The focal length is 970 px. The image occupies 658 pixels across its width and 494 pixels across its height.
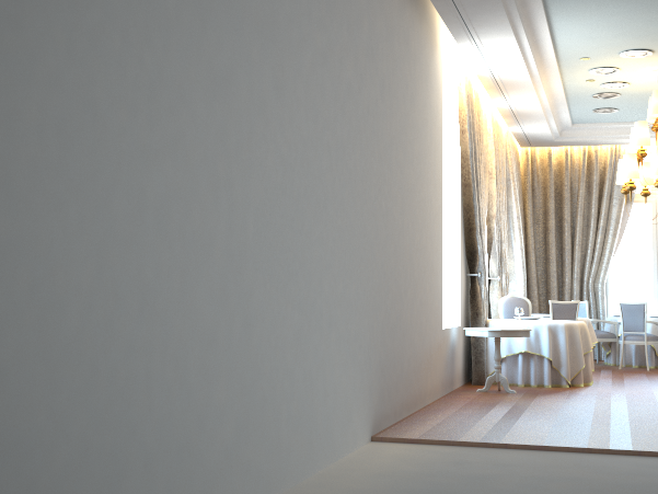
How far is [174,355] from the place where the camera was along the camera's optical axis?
175 inches

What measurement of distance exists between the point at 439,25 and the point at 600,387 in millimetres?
5149

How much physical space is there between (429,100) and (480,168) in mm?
2860

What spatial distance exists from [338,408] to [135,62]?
3.69 meters

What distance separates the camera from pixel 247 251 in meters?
5.32

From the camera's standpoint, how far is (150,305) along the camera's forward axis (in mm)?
4213

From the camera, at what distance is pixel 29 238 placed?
3334 millimetres

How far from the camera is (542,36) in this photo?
1153 cm

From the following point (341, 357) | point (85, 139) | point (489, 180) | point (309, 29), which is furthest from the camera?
point (489, 180)

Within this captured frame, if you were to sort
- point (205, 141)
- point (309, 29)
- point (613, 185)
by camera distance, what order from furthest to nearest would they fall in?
1. point (613, 185)
2. point (309, 29)
3. point (205, 141)

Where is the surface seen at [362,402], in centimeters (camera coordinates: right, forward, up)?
(27, 774, -122)

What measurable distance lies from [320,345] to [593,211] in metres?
12.9

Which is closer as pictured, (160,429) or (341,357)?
(160,429)

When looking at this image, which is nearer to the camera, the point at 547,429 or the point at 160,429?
the point at 160,429

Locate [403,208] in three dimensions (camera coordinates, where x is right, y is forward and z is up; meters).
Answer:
(0.71, 9.25, 0.37)

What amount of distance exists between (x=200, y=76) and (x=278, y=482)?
250 cm

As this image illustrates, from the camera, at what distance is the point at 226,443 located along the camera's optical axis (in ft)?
16.5

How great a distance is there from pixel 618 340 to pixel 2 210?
15.0 m

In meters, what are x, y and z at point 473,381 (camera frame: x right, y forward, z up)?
(1.89, 12.80, -1.75)

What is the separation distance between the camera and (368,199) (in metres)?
7.93

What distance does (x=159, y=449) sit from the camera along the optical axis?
4.31m

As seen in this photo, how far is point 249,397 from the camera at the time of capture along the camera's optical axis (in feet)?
17.5

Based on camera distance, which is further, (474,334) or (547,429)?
(474,334)
